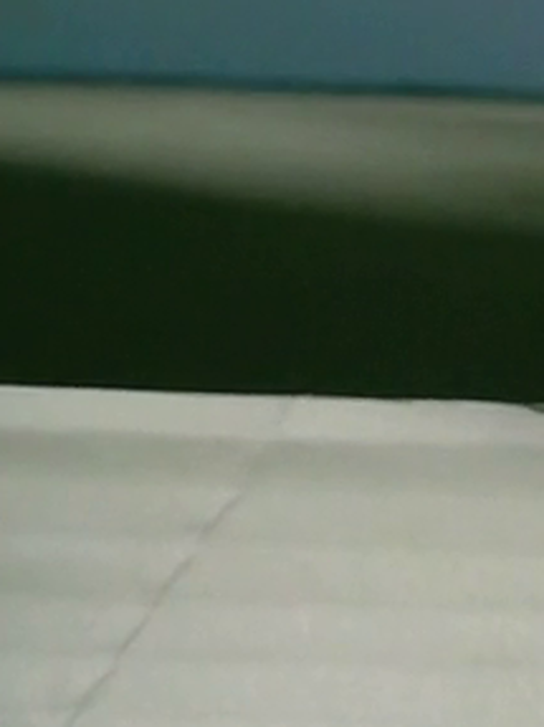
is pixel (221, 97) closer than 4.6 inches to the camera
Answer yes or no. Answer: Yes.
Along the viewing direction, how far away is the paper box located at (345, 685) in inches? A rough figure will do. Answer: I'd say 2 inches.
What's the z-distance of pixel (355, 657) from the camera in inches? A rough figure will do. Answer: Around 2 inches.
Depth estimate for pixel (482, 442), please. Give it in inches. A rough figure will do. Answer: Pixel (482, 442) sits about 2 inches away.
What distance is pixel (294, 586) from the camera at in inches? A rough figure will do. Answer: It's roughly 2 inches from the lens.
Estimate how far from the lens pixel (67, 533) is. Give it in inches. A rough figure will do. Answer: 2 inches from the camera.
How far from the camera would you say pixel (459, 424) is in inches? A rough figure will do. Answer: The depth is 2 inches.
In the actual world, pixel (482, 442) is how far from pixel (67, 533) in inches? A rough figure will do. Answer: About 1 inch, straight-line.
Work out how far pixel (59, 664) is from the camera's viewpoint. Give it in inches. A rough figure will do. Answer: Roughly 2 inches.
